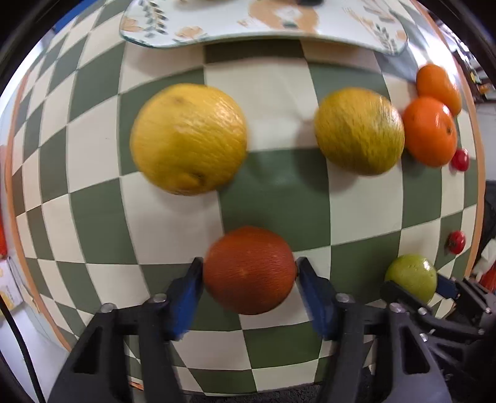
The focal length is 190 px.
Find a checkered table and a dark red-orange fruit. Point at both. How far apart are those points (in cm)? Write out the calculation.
Checkered table: pixel (279, 192), depth ≈ 13.0 cm
Dark red-orange fruit: pixel (249, 269), depth ≈ 9.2 cm
Gap across the image ≈ 4.7 cm
Depth gap = 13.0 - 9.2 = 3.8 cm
Straight-line distance = √(gap across the image² + depth gap²) = √(4.7² + 3.8²) = 6.0 cm
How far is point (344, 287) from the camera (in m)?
0.14
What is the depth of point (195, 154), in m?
0.08
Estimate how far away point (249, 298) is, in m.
0.09
